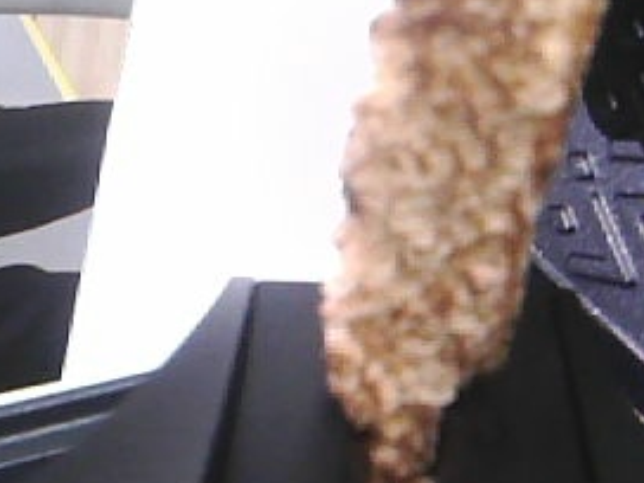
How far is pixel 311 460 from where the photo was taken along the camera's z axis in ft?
0.296

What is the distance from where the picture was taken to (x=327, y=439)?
0.304 ft

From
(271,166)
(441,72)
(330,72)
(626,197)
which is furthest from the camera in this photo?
(271,166)

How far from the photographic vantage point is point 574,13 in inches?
3.17

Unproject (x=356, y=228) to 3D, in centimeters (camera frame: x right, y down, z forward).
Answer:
(0.3, -0.1, 8.9)

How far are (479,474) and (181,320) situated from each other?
46.0 centimetres

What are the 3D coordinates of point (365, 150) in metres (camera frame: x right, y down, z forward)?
(0.003, -0.007, 0.086)

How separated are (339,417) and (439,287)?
1.4 centimetres

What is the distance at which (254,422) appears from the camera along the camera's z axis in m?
0.095

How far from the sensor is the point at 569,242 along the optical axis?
22.2 cm

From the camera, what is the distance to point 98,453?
0.085 m

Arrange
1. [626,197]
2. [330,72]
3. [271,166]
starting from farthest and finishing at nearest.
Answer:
[271,166], [330,72], [626,197]

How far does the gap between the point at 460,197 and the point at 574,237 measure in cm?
13.9

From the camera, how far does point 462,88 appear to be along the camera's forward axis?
0.083 meters

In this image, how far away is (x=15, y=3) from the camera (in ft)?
3.924

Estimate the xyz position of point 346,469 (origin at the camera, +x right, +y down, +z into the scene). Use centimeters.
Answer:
(0.2, 1.7, 8.9)

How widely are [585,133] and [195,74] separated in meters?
0.331

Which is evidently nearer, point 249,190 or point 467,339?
point 467,339

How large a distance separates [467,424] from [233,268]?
39.9 cm

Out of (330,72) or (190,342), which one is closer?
(190,342)

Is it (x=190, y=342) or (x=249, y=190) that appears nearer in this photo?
(x=190, y=342)

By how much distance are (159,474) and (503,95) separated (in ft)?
0.116

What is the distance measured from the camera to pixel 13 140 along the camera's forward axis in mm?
1314
